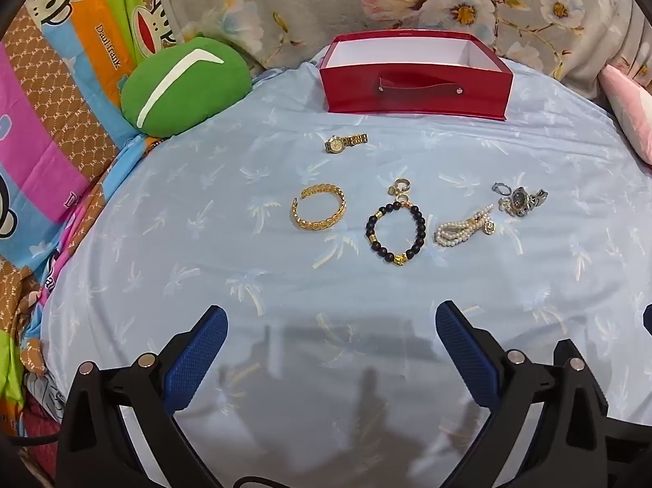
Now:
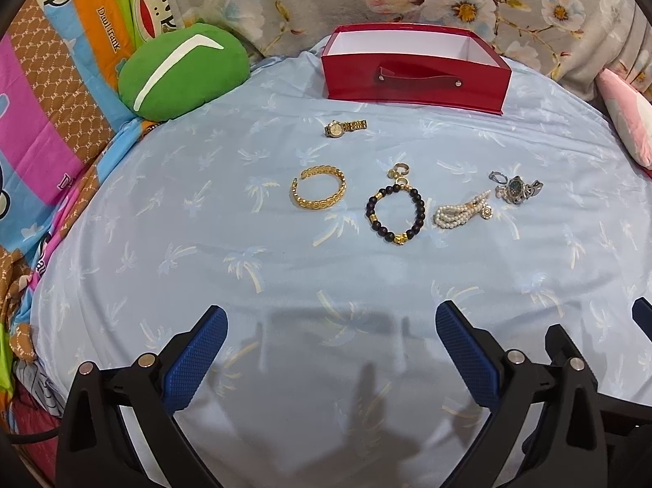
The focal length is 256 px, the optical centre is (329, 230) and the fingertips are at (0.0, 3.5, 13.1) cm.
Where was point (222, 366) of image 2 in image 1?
[226, 385]
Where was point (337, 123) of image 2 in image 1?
[337, 138]
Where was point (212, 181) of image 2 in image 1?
[214, 200]
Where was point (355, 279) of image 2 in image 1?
[354, 301]
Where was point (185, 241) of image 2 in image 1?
[189, 261]
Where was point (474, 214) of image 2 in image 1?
[476, 230]
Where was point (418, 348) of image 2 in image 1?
[416, 368]
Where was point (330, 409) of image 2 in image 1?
[328, 427]
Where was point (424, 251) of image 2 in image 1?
[425, 270]
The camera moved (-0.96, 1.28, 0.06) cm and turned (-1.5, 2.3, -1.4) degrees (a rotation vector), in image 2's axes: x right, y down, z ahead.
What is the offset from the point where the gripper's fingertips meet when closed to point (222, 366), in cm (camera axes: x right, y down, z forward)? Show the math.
In image 1: (226, 385)
Lens distortion: too large to triangulate
Depth ≈ 16.4 cm
Right of the camera ≈ -8.2 cm
Down from the camera ≈ 10.5 cm
From the fingertips = (right, down, depth) − fingertips = (-8.2, 10.5, 16.4) − (0.0, 3.5, 13.1) = (-8.2, 7.0, 3.3) cm
Would the fingertips close on that exact spot? no
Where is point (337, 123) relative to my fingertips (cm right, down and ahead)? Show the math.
In image 1: (337, 138)
Lens distortion: small
With the camera's turn undone = (337, 138) rotated by (1.5, -2.3, 1.4) degrees = (329, 131)
Parallax in x = 329 − 337 = -8 px, too small to triangulate
Depth ≈ 32.6 cm
Right of the camera ≈ 1.1 cm
Down from the camera ≈ -14.5 cm
From the fingertips = (right, down, depth) − fingertips = (1.1, -14.5, 32.6) − (0.0, 3.5, 13.1) = (1.1, -18.0, 19.5) cm
Would the fingertips close on that exact spot? no
